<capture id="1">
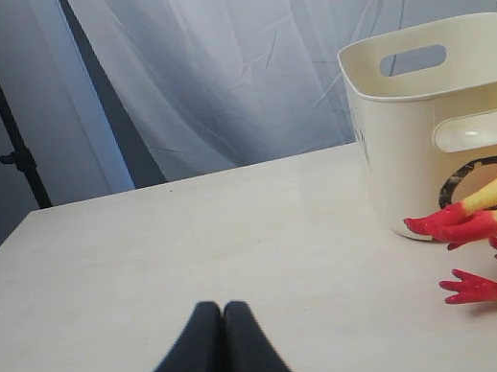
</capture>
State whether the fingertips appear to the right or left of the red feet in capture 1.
left

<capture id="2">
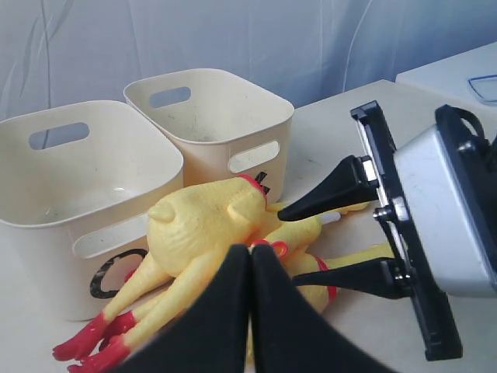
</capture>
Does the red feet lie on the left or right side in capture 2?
left

